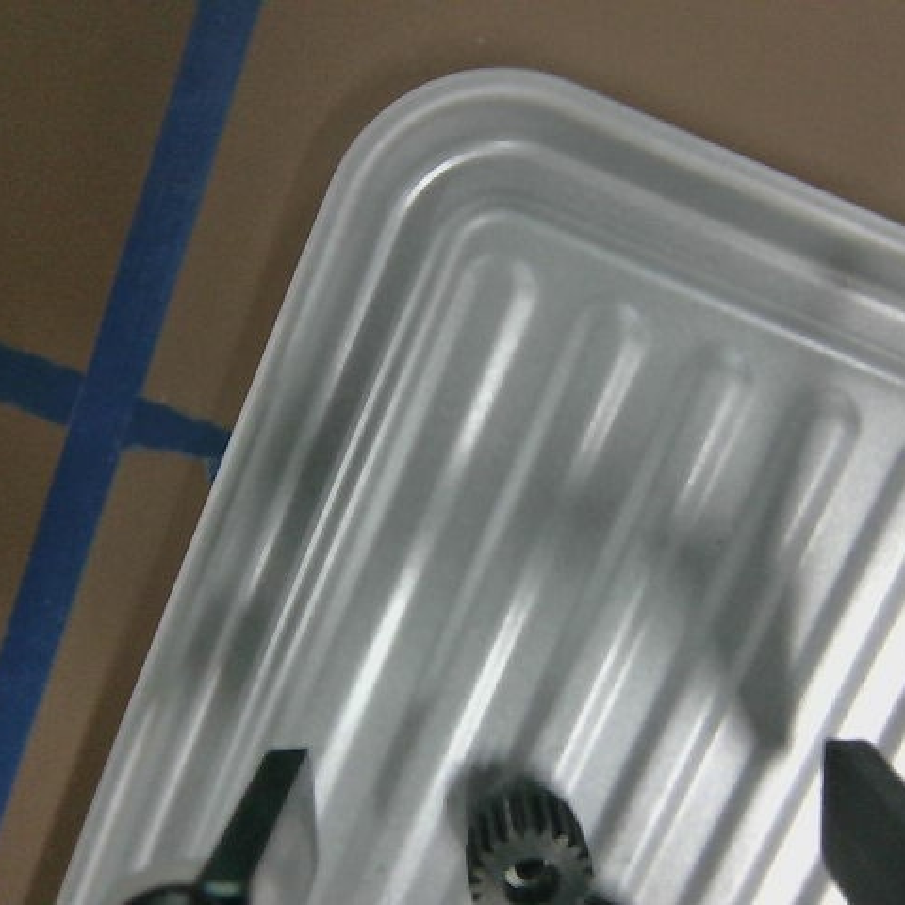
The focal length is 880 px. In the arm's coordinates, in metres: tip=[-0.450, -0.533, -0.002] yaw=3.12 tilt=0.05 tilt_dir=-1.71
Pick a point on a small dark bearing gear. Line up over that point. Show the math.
Small dark bearing gear: at (521, 860)
Where the gripper would land: (562, 768)
Gap right in the image ~ -0.008 m
Gap up in the image ~ -0.011 m
Image right, in the arm's axes = (cos(yaw), sin(yaw)) = (cos(3.12), sin(3.12)) = (-1.000, 0.022)
Image up, in the arm's axes = (-sin(yaw), cos(yaw)) = (-0.022, -1.000)
Move = gap right * image right + gap up * image up = -0.008 * (-1.000, 0.022) + (-0.011) * (-0.022, -1.000) = (0.008, 0.011) m
Target = tip + move = (-0.450, -0.533) + (0.008, 0.011) = (-0.442, -0.522) m
Length of the move = sqrt(0.008**2 + 0.011**2) = 0.014 m
Lined up already (within 0.02 m)? 0.014 < 0.02, so yes
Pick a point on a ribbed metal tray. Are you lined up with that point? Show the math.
Ribbed metal tray: at (645, 434)
Where the gripper would land: (562, 768)
Gap right in the image ~ 0.016 m
Gap up in the image ~ 0.061 m
Image right, in the arm's axes = (cos(yaw), sin(yaw)) = (cos(3.12), sin(3.12)) = (-1.000, 0.022)
Image up, in the arm's axes = (-sin(yaw), cos(yaw)) = (-0.022, -1.000)
Move = gap right * image right + gap up * image up = 0.016 * (-1.000, 0.022) + 0.061 * (-0.022, -1.000) = (-0.017, -0.061) m
Target = tip + move = (-0.450, -0.533) + (-0.017, -0.061) = (-0.467, -0.594) m
Length of the move = sqrt((-0.017)**2 + (-0.061)**2) = 0.063 m
Lined up (within 0.02 m)? 0.063 >= 0.02, so no
